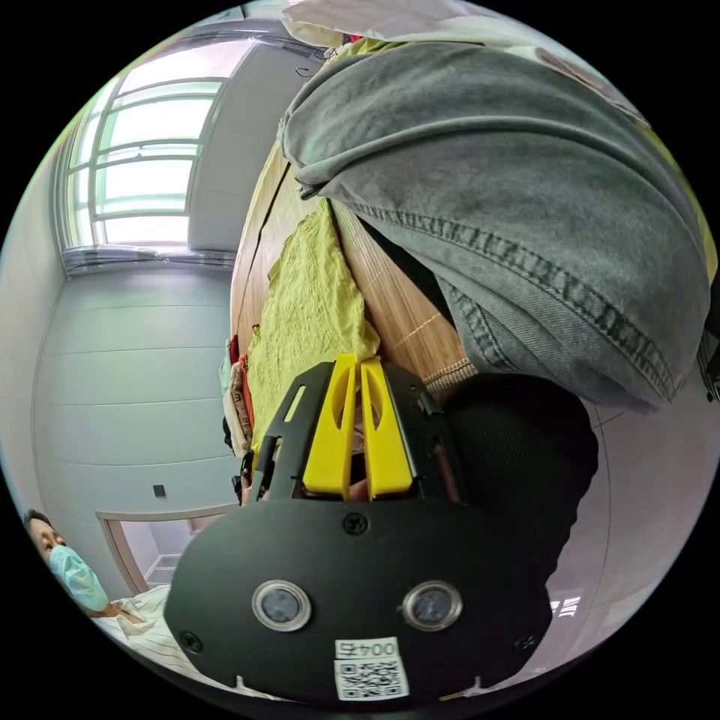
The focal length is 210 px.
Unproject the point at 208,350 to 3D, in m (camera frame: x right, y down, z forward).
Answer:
(-1.630, -0.164, 1.859)

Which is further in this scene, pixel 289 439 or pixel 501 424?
pixel 501 424

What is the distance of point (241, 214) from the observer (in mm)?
1708

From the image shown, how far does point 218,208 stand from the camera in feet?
4.965

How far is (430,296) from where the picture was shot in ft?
0.447

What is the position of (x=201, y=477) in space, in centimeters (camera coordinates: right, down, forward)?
(-142.8, 98.4, 136.9)

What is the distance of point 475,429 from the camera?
11.9cm

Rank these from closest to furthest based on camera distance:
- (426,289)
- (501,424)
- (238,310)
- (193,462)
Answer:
(501,424) → (426,289) → (238,310) → (193,462)

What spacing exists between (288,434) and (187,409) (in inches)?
87.04

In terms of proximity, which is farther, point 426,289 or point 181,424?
point 181,424

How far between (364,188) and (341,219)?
137 mm

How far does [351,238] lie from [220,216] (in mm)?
2551

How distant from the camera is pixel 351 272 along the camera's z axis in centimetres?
22.0

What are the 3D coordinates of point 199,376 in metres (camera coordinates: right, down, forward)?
(-1.630, 0.099, 1.716)

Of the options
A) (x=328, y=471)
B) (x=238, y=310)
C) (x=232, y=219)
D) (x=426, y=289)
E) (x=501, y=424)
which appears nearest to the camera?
(x=328, y=471)

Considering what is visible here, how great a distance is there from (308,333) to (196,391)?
208.9cm

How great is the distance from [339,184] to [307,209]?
263 mm

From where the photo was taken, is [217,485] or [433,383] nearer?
[433,383]

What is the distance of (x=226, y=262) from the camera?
7.024 ft

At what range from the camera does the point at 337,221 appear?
242 mm

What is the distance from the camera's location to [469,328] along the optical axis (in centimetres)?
10.6

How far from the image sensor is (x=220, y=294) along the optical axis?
2148mm

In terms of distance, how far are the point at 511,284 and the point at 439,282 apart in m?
0.058
